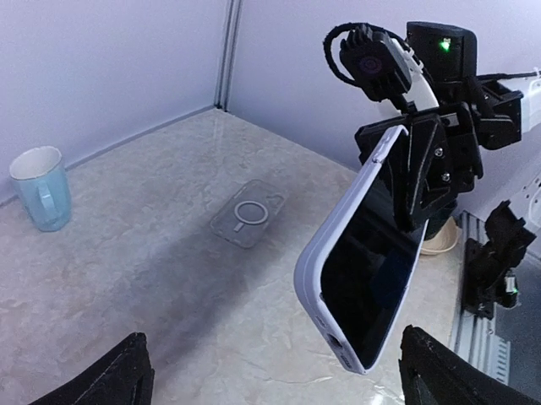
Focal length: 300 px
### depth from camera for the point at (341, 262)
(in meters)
About 0.112 meters.

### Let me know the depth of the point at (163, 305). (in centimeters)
Estimated at 33.1 centimeters.

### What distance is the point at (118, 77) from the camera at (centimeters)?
Depth: 51.8 centimeters.

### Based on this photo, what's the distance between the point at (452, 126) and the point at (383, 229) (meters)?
roughly 0.117 meters

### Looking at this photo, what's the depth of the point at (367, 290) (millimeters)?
It's about 123 millimeters away.

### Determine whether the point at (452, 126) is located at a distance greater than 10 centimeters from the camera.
yes

